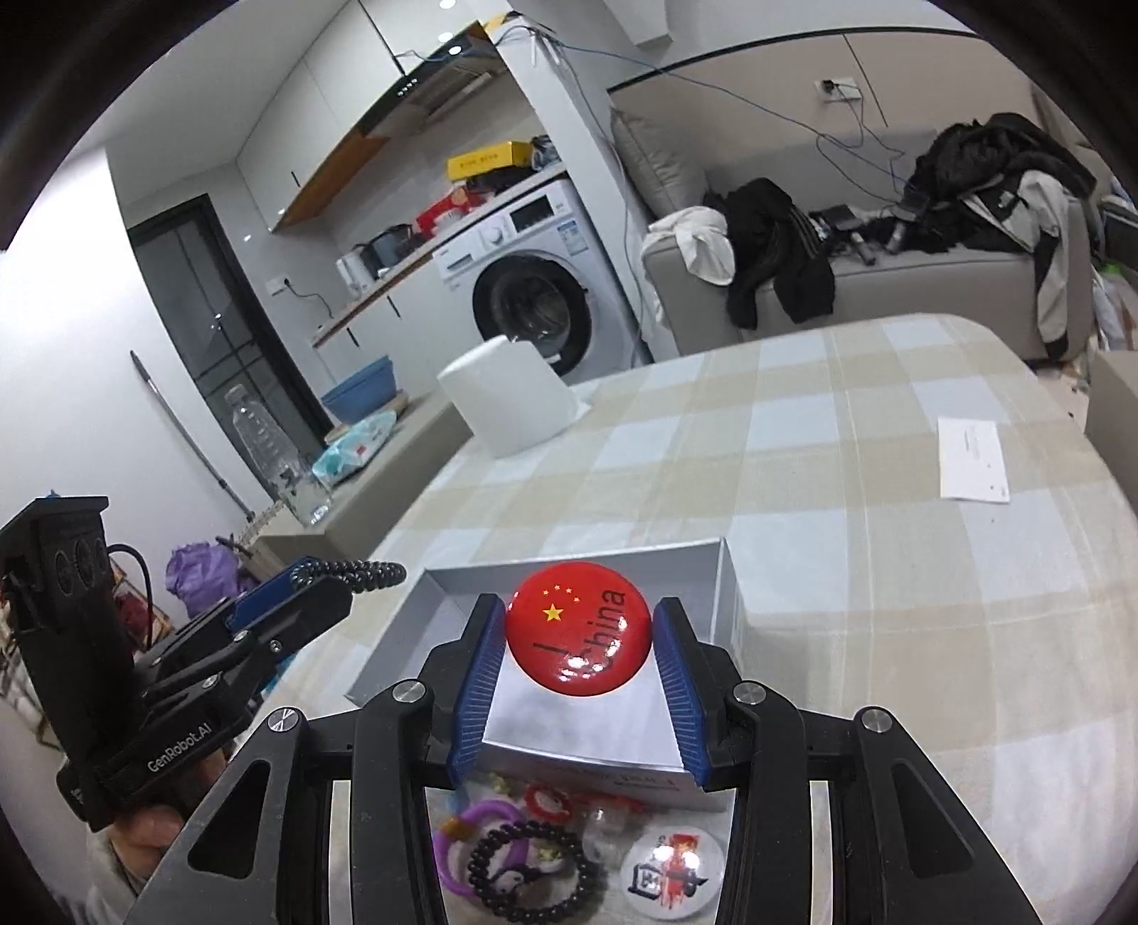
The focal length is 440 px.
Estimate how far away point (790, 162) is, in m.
1.073
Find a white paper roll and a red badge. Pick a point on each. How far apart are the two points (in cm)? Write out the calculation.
White paper roll: pixel (507, 393), depth ≈ 47.5 cm
Red badge: pixel (578, 624), depth ≈ 11.3 cm
Difference across the image ≈ 16.9 cm
Depth difference = 47.5 − 11.3 = 36.2 cm
Total distance = √(difference across the image² + depth difference²) = √(16.9² + 36.2²) = 40.0 cm
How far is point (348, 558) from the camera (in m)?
0.487
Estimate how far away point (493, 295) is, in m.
1.397
